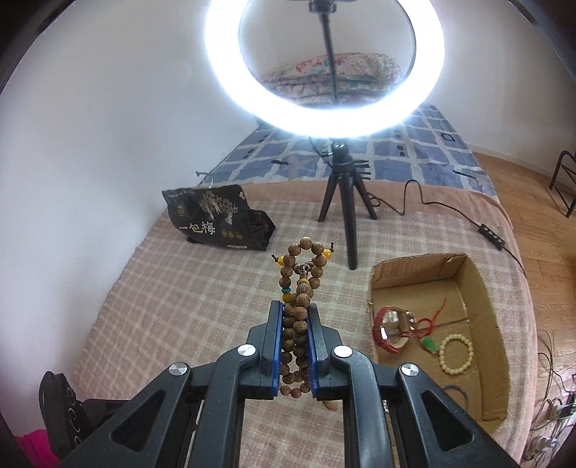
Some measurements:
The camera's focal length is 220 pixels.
<question>what depth is the red-strap watch @ (391, 329) at
I need it in cm. Roughly is fine.</question>
<answer>27</answer>
<question>How far does the surface at (120, 358) lie from the point of view of this shot? I need it in cm. Roughly is fine.</question>
<answer>33</answer>
<question>Figure out the depth difference between the surface at (368, 242) and the closer surface at (205, 386)
I need it in cm. Roughly is fine.</question>
<answer>33</answer>
<question>Tell me the distance from the viewpoint to the surface at (133, 131). I need it in cm. Roughly is fine.</question>
<answer>46</answer>
<question>Okay, the surface at (290, 313) versus the surface at (363, 282): which one's closer to the camera?</question>
<answer>surface at (290, 313)</answer>
